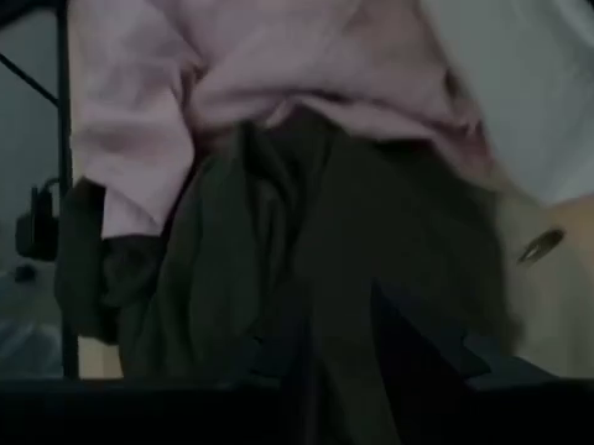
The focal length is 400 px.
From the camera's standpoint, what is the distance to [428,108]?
32.4 cm

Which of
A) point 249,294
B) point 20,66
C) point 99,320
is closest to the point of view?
point 249,294

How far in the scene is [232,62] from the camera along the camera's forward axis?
0.373 m

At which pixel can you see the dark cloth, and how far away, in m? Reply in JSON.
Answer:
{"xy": [314, 247], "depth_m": 0.264}

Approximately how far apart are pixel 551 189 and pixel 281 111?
8.90 inches

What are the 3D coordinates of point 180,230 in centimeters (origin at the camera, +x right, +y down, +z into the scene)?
(-9.2, 0.6, 31.7)

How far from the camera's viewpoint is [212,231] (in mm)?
297

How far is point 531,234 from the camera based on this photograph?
0.285m

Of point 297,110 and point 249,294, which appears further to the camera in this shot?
point 297,110

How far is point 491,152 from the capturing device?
340 mm

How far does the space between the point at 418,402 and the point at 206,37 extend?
409 mm

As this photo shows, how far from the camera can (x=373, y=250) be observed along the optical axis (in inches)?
10.63

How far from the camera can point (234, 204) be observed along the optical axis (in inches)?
11.15

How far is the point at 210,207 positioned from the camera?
30.4 centimetres

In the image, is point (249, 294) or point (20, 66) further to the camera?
point (20, 66)

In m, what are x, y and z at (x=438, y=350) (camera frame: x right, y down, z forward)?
(0.023, 0.021, 0.064)

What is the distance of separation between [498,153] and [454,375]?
0.313m

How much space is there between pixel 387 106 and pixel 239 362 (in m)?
0.305
